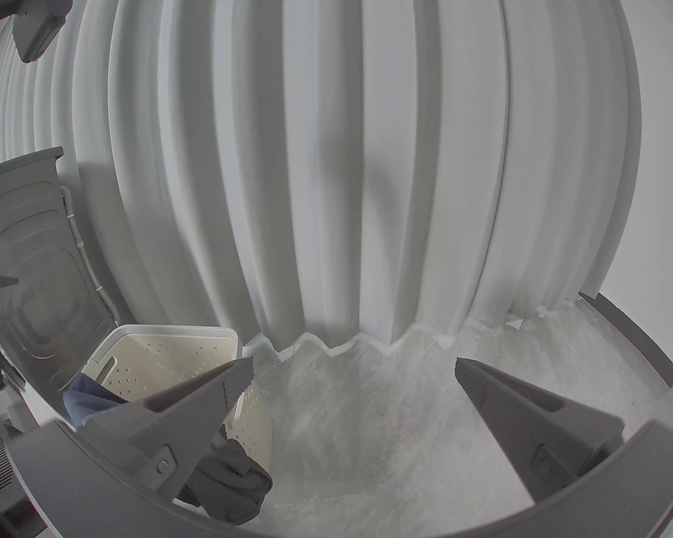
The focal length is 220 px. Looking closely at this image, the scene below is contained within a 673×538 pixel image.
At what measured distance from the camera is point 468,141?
1.522 ft

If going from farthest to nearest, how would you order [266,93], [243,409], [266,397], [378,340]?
[378,340], [266,397], [266,93], [243,409]

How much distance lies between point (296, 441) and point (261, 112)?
851 mm

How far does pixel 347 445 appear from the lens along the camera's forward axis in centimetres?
49.7

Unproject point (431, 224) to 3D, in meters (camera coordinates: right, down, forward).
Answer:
(0.295, -0.138, 0.633)

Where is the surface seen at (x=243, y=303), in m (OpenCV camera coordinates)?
(-0.326, 0.123, 0.734)

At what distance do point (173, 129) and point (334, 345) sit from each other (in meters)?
0.83

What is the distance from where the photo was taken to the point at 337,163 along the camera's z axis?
0.49 m

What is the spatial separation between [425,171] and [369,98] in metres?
0.23

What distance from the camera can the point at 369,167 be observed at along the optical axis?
1.743ft

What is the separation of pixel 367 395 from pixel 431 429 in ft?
0.71

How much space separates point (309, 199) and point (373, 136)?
0.23 meters

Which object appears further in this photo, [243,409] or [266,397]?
[266,397]

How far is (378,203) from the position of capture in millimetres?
559

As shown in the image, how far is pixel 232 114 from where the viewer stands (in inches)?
15.38

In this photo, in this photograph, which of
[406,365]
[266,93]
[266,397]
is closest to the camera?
[266,93]

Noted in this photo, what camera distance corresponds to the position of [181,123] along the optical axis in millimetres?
405

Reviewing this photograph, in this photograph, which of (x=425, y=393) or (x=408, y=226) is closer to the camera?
(x=408, y=226)

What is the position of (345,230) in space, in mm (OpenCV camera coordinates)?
(23, -103, 585)

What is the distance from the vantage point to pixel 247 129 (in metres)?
0.42

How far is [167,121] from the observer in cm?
38.5

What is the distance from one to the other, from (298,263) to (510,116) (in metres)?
0.80
